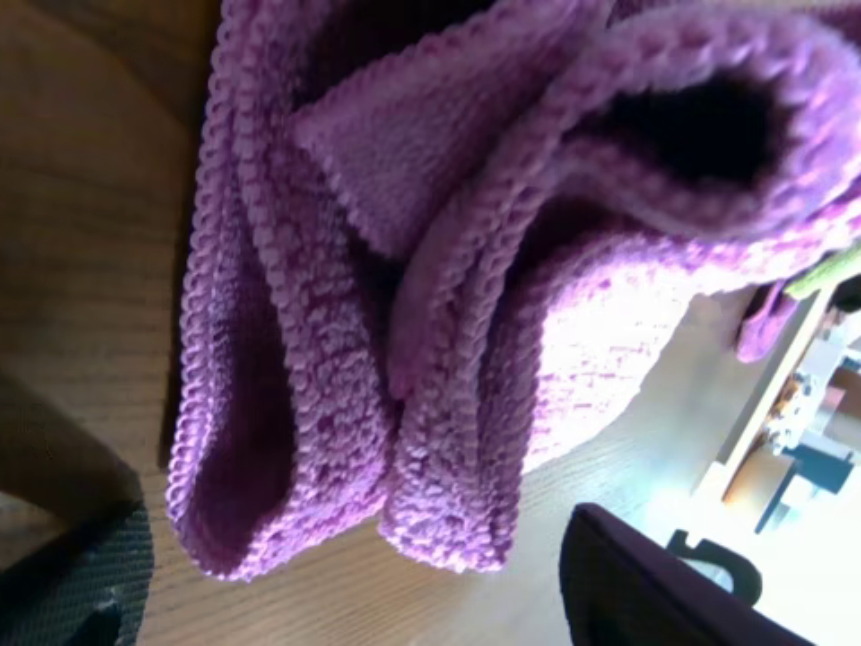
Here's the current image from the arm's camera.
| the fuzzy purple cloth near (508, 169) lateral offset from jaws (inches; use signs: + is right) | 0.7 |
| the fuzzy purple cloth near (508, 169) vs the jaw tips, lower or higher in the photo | higher |
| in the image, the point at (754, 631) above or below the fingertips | below |
